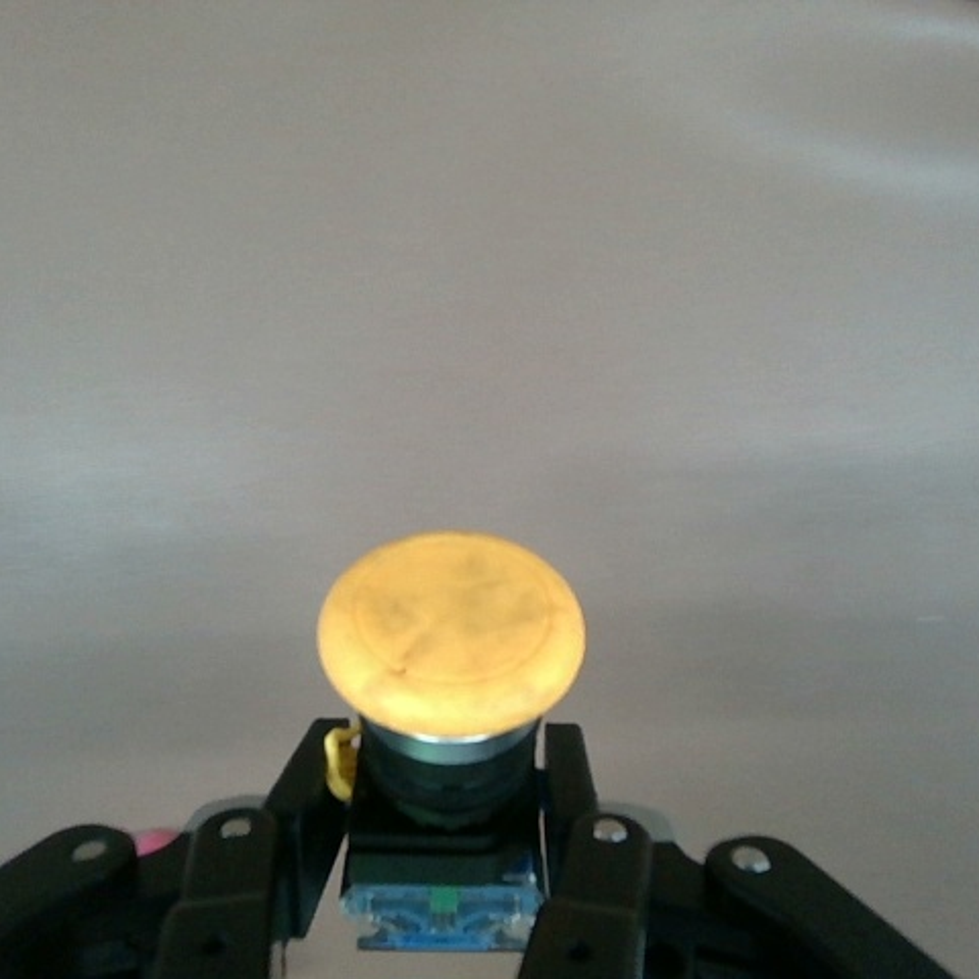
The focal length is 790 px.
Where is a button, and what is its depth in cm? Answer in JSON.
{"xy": [451, 704], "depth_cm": 10.8}
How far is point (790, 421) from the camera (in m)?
0.323
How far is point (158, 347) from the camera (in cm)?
31.4
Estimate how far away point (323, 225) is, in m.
0.315
